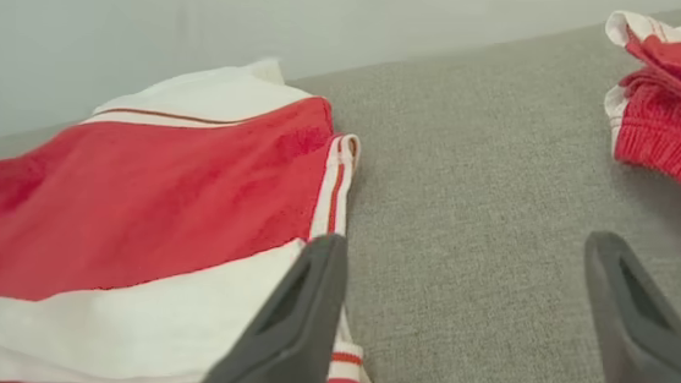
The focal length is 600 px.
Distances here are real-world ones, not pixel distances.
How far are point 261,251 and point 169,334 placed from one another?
52 mm

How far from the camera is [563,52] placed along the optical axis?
0.35 metres

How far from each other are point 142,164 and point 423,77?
0.16m

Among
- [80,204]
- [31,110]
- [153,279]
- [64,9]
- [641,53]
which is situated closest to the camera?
[641,53]

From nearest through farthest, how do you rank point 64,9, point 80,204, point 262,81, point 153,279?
point 153,279 → point 80,204 → point 262,81 → point 64,9

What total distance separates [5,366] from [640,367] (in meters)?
0.20

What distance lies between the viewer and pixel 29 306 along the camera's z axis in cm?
22.0

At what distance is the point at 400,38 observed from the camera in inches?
22.15

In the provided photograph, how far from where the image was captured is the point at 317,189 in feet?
0.89

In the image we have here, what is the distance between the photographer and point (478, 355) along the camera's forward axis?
19.4cm

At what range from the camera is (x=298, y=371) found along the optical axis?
0.08 metres

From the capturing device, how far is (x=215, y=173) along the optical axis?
0.29 metres

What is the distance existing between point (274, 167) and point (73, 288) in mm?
91

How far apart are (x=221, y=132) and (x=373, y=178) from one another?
0.269ft

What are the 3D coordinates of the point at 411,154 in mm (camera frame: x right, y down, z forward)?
(34, -18, 291)

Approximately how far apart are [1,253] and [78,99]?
14.23 inches

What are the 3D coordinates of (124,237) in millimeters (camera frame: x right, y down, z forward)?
(-85, 19, 269)

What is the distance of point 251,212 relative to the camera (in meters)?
0.27

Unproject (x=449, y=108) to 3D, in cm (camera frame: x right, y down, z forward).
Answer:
(5.8, -4.5, 32.1)

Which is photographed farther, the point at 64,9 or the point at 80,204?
the point at 64,9

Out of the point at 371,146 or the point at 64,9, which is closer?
the point at 371,146

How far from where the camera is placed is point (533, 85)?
0.32 metres

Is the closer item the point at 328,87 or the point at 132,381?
the point at 132,381
